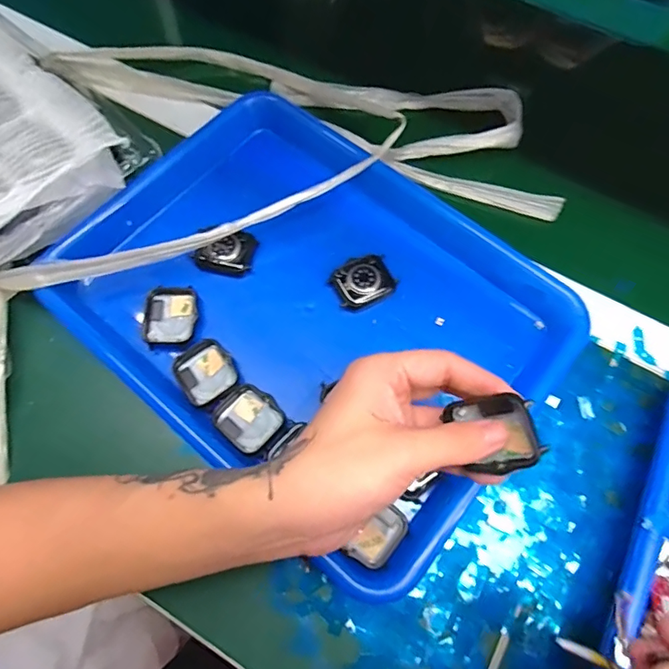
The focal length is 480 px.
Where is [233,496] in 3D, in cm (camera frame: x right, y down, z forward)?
(-4.7, 7.6, 22.3)

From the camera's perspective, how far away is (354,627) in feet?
0.94

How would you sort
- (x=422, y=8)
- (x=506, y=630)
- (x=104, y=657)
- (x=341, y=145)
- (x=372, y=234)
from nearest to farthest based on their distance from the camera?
(x=506, y=630) → (x=372, y=234) → (x=341, y=145) → (x=104, y=657) → (x=422, y=8)

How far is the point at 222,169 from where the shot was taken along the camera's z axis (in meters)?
0.40

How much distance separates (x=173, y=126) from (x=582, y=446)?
412 millimetres

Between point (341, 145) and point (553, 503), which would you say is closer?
point (553, 503)

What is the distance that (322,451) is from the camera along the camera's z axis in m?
0.22

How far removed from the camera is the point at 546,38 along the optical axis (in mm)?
768

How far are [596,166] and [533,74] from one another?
0.726 ft

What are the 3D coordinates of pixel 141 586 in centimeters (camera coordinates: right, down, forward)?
(-10.2, 13.3, 25.2)

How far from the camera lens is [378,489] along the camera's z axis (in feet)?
0.70

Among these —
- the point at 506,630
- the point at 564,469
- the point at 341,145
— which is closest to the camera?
the point at 506,630

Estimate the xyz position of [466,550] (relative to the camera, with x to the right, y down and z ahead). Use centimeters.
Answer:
(8.4, 13.7, 30.2)

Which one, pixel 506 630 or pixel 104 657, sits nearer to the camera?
pixel 506 630

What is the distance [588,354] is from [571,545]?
5.24 inches

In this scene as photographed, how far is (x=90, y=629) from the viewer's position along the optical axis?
754mm

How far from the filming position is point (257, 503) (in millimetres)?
218

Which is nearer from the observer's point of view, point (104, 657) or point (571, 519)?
point (571, 519)

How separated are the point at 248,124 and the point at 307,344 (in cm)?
19.7

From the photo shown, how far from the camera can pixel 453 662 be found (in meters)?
0.28

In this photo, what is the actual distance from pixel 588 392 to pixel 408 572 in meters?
0.18

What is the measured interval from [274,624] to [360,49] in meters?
2.14

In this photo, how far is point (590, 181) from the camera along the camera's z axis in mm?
971
